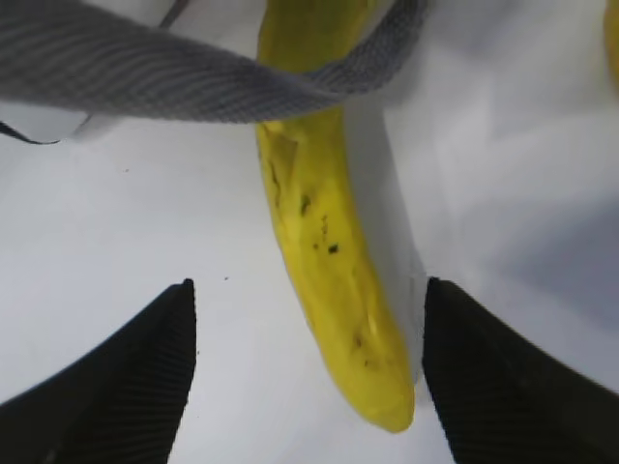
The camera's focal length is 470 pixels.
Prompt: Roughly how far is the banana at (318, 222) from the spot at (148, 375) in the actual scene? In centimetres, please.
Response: 8.9 centimetres

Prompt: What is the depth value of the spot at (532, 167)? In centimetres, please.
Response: 19.9 centimetres

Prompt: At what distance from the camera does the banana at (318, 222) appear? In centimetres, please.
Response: 16.7 centimetres

